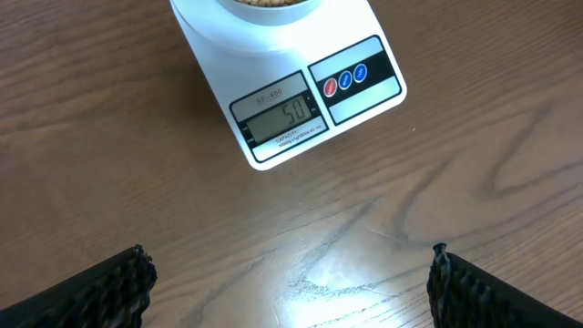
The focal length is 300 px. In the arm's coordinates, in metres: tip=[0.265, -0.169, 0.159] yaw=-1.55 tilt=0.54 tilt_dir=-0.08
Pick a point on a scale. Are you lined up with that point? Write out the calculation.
Scale: at (298, 63)
Going straight down, the gripper lands at: (280, 217)
Error right in the image ~ 0.012 m
Error up in the image ~ 0.130 m
Image right, in the arm's axes = (cos(yaw), sin(yaw)) = (cos(-1.55), sin(-1.55)) = (0.021, -1.000)
Image up, in the arm's axes = (-sin(yaw), cos(yaw)) = (1.000, 0.021)
Move = error right * image right + error up * image up = 0.012 * (0.021, -1.000) + 0.130 * (1.000, 0.021) = (0.130, -0.009) m
Goal = tip + move = (0.265, -0.169) + (0.130, -0.009) = (0.395, -0.178) m
Length of the move = sqrt(0.130**2 + (-0.009)**2) = 0.130 m
Lined up (within 0.02 m)? 0.130 >= 0.02, so no
